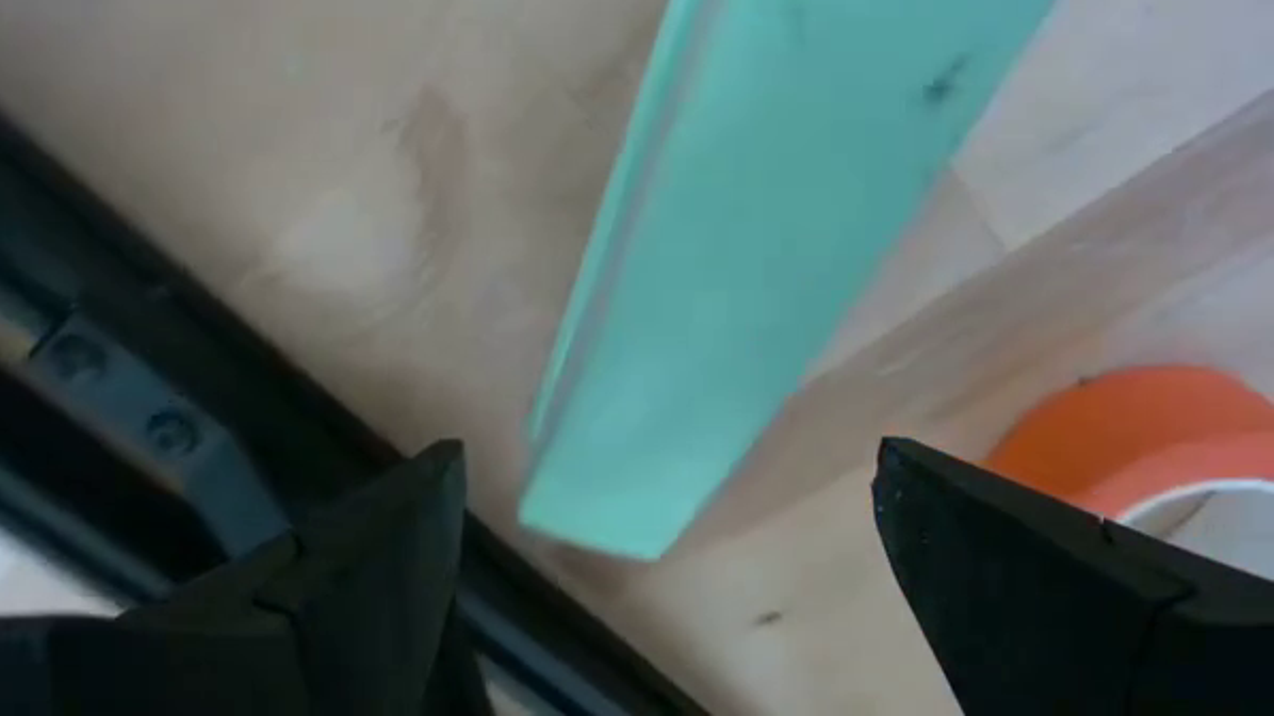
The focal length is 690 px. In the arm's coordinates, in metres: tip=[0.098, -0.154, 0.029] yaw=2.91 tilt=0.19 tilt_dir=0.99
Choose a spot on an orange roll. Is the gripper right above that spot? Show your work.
Orange roll: pixel (1147, 440)
Going straight down, the gripper lands at: (661, 460)
Gap right in the image: about 0.089 m
Gap up in the image: about -0.009 m (measured parallel to the ground, though from here the point appears above the landing spot)
Image right, in the arm's axes = (cos(yaw), sin(yaw)) = (cos(2.91), sin(2.91)) = (-0.973, 0.230)
Image up, in the arm's axes = (-sin(yaw), cos(yaw)) = (-0.230, -0.973)
Move = gap right * image right + gap up * image up = 0.089 * (-0.973, 0.230) + (-0.009) * (-0.230, -0.973) = (-0.085, 0.029) m
Goal = tip + move = (0.098, -0.154) + (-0.085, 0.029) = (0.013, -0.125) m
Length of the move = sqrt((-0.085)^2 + 0.029^2) = 0.090 m
Lined up (within 0.02 m)? 0.090 >= 0.02, so no
